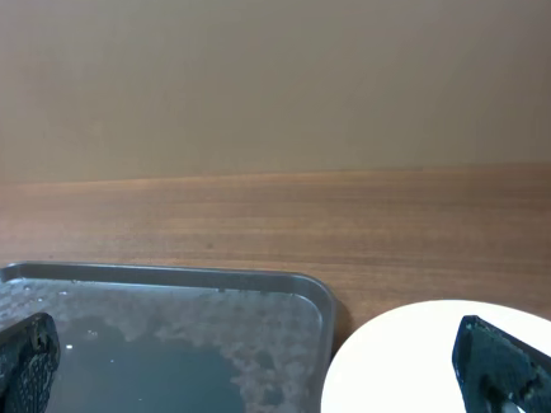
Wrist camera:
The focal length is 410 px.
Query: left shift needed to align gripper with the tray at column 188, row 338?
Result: yep
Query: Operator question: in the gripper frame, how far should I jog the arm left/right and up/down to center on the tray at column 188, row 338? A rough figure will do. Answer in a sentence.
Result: The in-plane displacement from the gripper axis to the tray at column 188, row 338 amounts to 6cm left and 19cm down.
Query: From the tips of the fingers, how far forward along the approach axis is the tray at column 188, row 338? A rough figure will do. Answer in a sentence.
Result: The tray at column 188, row 338 lies ahead of the gripper tips, along the gripper axis, by 19cm.
